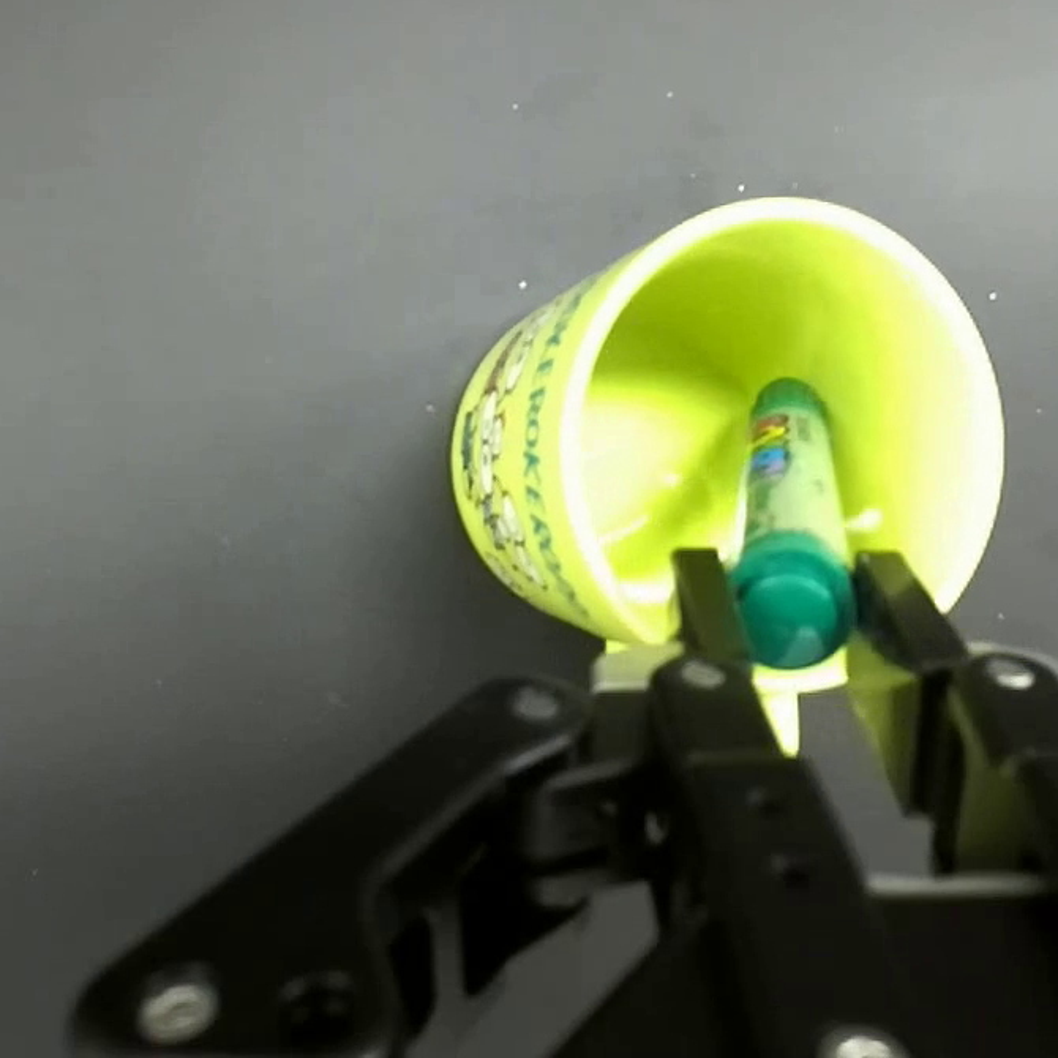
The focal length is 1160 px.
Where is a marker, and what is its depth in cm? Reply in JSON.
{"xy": [795, 594], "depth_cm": 16.5}
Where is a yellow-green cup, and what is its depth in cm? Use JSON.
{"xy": [780, 289], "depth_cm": 23.6}
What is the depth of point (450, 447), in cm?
28.0
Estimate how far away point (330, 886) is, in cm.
9.3
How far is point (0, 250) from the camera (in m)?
0.25
